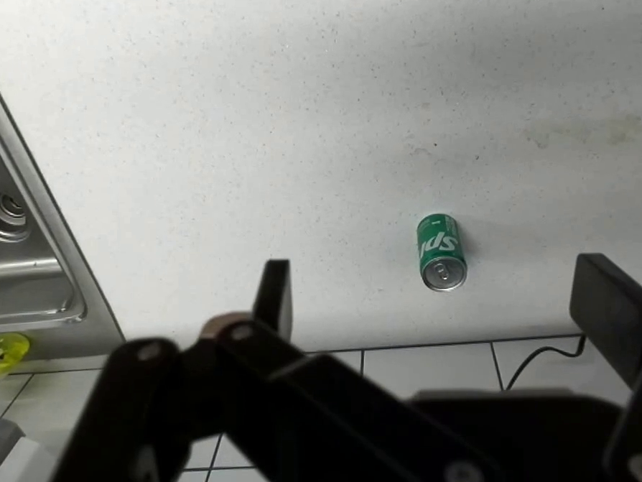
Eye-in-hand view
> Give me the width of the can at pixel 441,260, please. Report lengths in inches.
2 inches
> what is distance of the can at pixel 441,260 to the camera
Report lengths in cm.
64 centimetres
